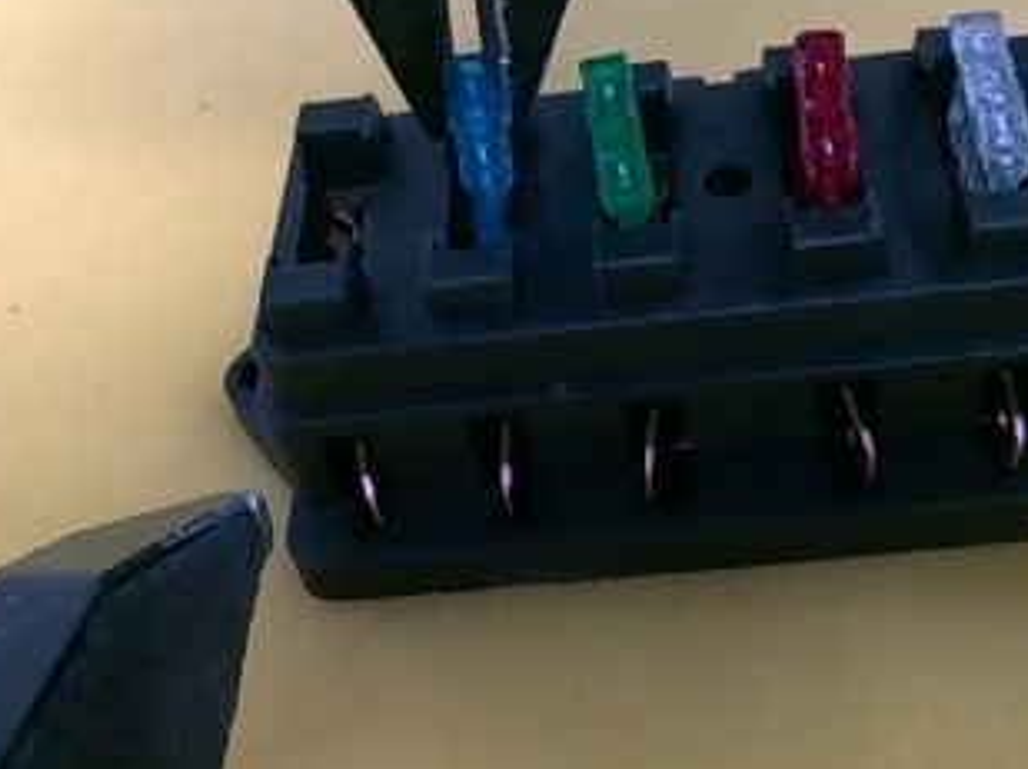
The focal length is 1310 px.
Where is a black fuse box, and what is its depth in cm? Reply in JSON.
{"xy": [763, 321], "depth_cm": 11.7}
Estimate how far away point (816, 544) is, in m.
0.130
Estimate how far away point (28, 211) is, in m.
0.170
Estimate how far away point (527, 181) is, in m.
0.129
